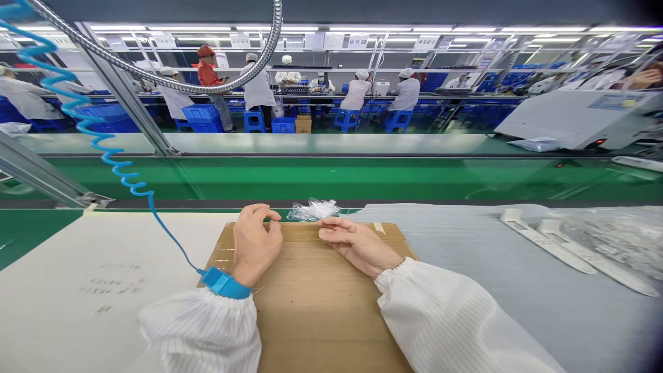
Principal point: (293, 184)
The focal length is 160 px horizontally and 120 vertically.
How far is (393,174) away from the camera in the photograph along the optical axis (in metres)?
1.135

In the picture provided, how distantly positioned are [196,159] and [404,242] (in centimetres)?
88.5

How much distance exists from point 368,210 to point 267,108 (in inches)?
140.07

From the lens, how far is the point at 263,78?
2549 mm

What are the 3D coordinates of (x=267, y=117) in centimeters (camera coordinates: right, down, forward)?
(-53.1, -181.3, 328.0)

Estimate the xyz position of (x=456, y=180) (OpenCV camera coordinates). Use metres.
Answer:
(1.057, -0.036, 1.048)

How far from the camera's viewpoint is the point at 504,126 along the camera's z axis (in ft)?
3.045

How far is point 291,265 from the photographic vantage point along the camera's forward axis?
0.879 feet

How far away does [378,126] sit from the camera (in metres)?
4.139

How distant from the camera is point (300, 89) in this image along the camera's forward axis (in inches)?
131.63

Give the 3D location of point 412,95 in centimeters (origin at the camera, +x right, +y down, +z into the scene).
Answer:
(218.6, -216.7, 296.9)

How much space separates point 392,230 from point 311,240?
0.173 metres

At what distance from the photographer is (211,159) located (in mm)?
790

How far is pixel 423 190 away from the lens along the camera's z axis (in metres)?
1.222

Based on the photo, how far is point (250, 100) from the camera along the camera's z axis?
2.859 m
